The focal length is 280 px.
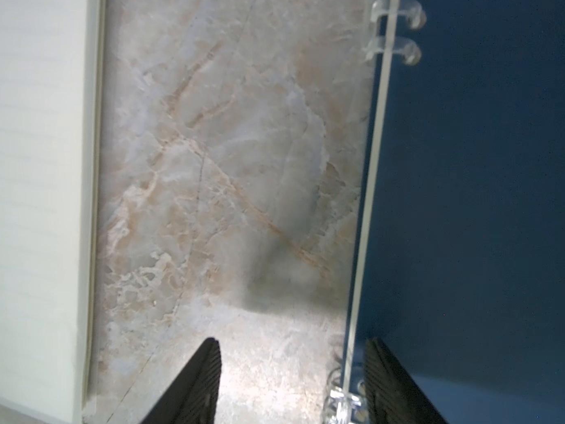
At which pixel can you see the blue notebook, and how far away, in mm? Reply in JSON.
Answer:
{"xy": [524, 169], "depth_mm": 84}

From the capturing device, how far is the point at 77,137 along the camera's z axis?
11.2 cm

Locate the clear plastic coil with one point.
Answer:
(397,12)

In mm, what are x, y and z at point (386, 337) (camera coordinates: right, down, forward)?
(37, 41, 100)

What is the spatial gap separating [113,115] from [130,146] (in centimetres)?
1.3

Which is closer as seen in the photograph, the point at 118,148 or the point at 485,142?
the point at 485,142

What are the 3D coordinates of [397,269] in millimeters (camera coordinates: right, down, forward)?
(40, 18, 96)

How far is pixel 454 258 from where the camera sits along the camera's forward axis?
9.3 centimetres

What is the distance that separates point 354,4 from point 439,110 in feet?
0.141

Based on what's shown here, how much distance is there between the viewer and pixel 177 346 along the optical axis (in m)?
0.120

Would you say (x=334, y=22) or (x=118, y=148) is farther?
(x=118, y=148)

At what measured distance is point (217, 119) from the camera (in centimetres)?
10.3

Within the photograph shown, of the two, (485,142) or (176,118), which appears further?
(176,118)

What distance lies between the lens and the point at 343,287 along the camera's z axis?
0.104 meters

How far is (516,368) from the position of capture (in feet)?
0.310

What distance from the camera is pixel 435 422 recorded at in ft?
0.207

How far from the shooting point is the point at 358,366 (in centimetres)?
10.3

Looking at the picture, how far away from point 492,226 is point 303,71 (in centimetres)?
7.9

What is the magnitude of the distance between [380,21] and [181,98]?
2.93 inches
